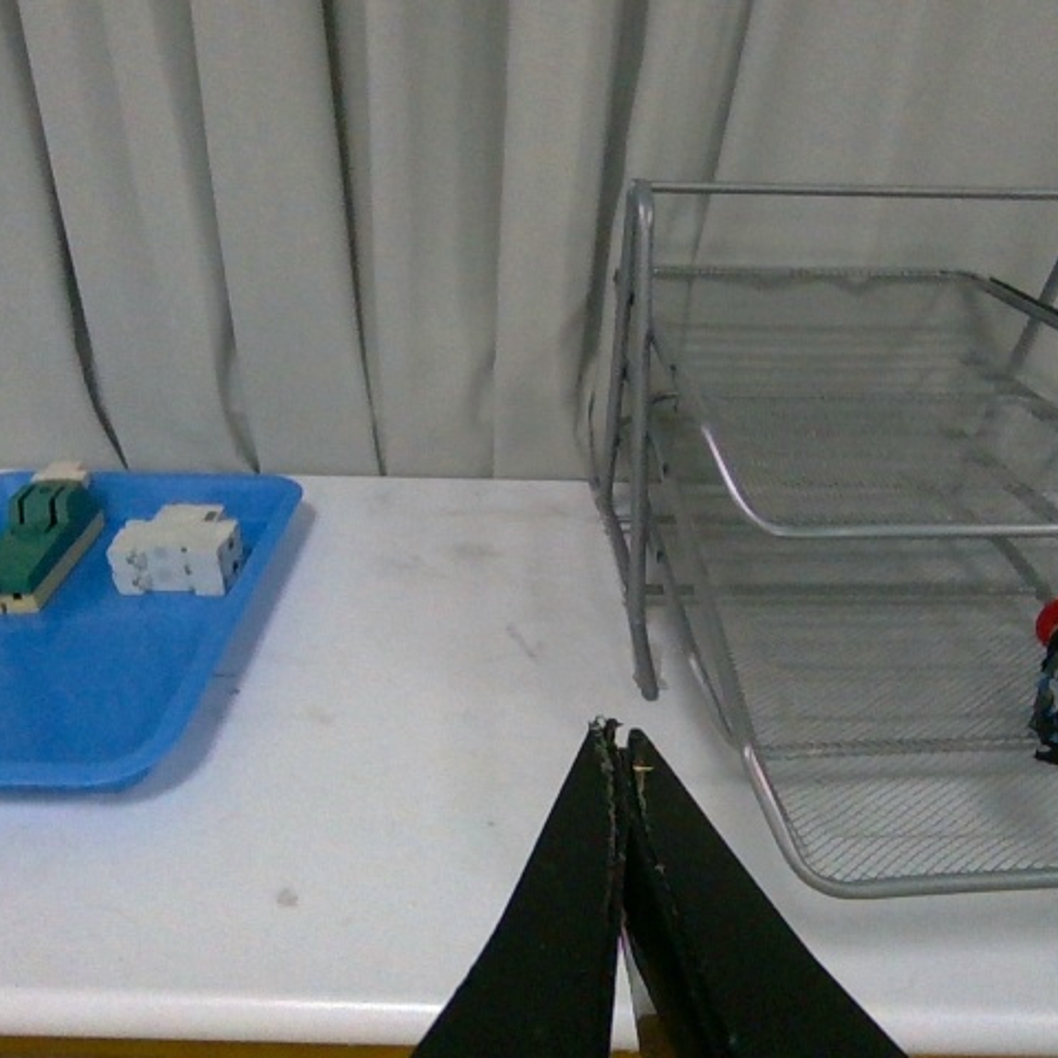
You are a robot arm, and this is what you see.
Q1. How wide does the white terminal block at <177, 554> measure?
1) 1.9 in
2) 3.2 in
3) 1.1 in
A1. 2

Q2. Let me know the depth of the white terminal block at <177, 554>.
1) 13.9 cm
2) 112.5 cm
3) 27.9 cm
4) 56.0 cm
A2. 4

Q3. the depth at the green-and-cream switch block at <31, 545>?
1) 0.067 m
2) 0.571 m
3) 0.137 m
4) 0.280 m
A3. 2

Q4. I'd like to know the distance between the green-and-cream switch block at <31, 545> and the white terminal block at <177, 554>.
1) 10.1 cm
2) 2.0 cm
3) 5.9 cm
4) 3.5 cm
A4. 1

